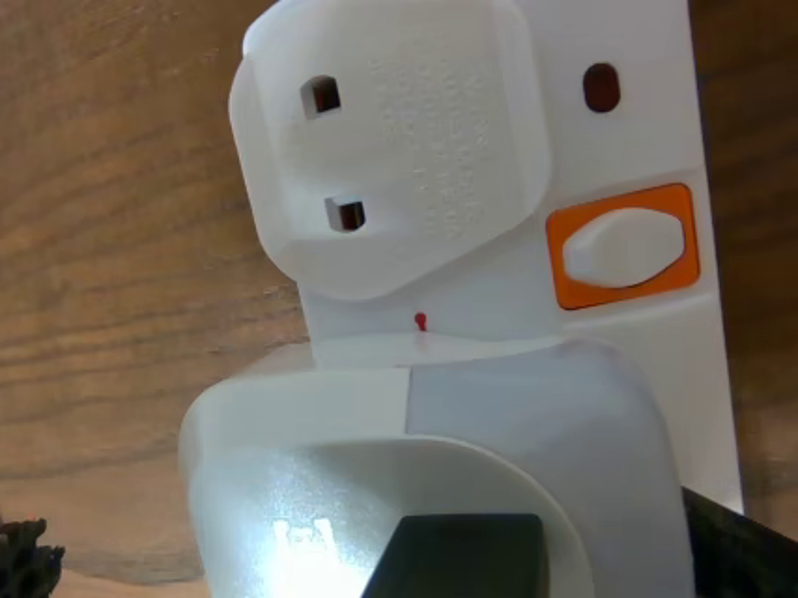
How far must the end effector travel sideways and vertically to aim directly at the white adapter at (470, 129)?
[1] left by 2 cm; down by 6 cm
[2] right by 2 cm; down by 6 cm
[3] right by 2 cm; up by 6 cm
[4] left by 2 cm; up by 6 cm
3
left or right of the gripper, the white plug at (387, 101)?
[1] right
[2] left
1
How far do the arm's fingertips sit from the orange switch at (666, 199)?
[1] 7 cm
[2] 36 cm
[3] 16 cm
1
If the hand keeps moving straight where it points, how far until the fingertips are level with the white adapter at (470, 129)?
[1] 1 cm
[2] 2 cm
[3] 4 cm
2
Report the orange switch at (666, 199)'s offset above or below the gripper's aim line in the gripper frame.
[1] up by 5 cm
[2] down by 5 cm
1
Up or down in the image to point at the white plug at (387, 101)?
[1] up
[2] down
1
